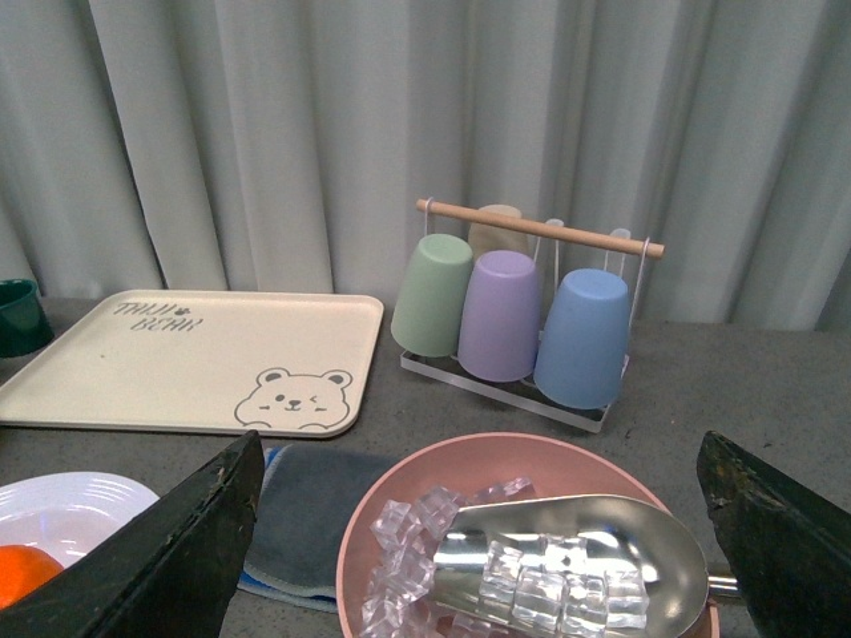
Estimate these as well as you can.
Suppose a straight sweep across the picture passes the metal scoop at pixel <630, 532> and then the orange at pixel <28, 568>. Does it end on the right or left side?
left
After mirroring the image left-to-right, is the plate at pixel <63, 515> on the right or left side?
right
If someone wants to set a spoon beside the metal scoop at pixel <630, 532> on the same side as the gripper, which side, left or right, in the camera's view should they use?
left
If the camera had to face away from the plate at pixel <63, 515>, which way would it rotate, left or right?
right
